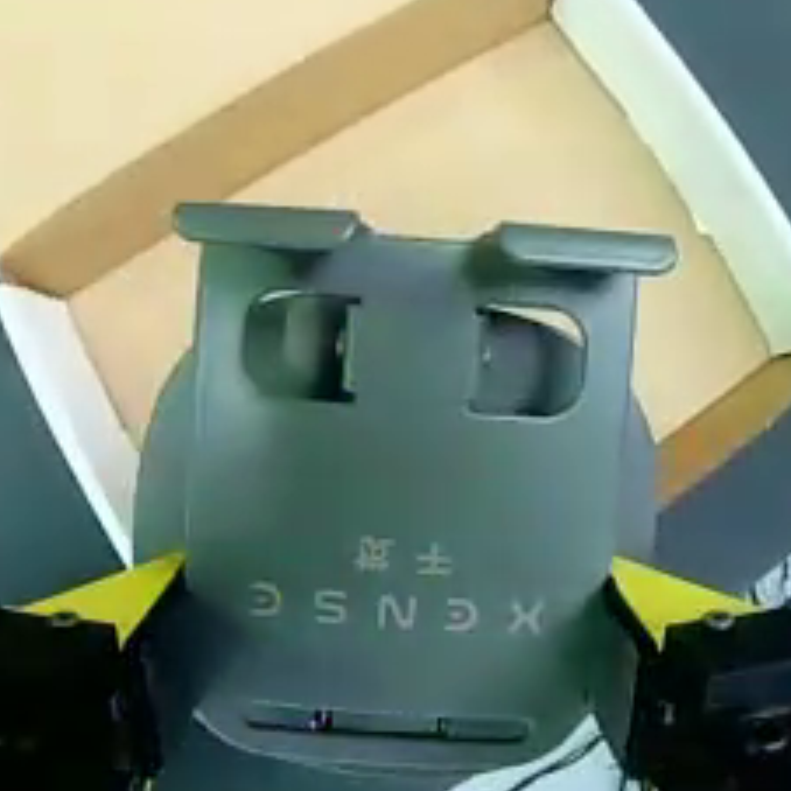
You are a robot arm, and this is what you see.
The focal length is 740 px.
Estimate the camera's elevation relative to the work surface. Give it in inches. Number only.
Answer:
8.6
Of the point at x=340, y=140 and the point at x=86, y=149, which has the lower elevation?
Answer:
point at x=340, y=140
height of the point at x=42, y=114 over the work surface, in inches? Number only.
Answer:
1.9
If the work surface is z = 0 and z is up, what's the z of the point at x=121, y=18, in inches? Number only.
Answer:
2.0
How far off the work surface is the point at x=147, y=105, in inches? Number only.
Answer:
1.8
